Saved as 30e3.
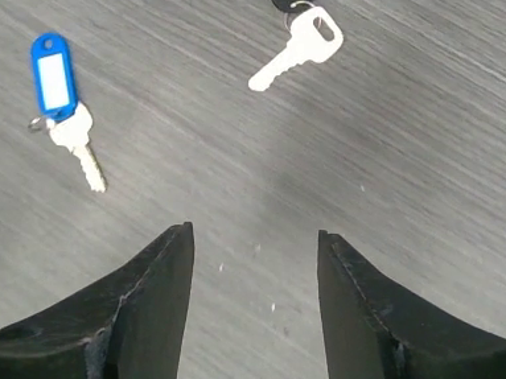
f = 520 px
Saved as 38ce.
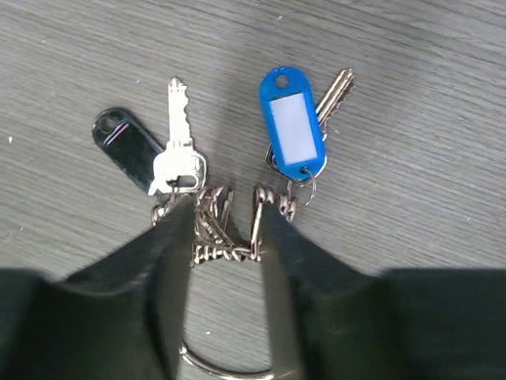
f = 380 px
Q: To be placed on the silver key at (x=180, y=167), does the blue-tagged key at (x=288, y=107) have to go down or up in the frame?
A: down
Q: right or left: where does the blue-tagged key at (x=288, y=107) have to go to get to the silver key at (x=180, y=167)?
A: left
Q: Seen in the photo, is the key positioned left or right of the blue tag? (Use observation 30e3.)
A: right
